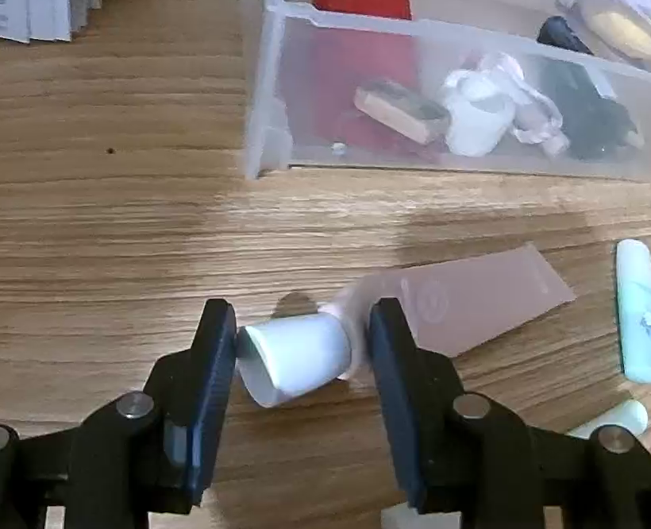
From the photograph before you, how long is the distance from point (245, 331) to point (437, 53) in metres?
0.114

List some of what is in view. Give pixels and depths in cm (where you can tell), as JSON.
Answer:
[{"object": "pink tube", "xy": [472, 302], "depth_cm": 15.6}, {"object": "clear plastic bin", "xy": [464, 155]}, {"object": "mint bottle", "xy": [639, 322], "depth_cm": 17.8}]

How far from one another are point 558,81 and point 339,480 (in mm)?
171

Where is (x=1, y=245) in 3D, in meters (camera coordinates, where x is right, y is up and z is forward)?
(-0.121, 0.003, 0.154)

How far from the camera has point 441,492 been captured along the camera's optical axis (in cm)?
7.0

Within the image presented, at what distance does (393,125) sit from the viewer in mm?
188

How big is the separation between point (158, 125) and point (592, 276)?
0.693 feet

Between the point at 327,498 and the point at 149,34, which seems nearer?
the point at 327,498

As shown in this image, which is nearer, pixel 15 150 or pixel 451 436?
pixel 451 436

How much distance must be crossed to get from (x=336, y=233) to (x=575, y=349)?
11.0 centimetres

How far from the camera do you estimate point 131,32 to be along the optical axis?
0.239 meters

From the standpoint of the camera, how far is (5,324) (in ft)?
0.457

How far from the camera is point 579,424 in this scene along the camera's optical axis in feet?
0.531

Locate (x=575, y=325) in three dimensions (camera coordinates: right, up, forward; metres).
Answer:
(0.105, -0.029, 0.187)

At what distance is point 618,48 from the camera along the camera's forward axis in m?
0.274

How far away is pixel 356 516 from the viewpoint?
133 millimetres

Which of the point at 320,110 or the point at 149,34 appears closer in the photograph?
the point at 320,110

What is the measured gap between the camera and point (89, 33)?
0.231 meters
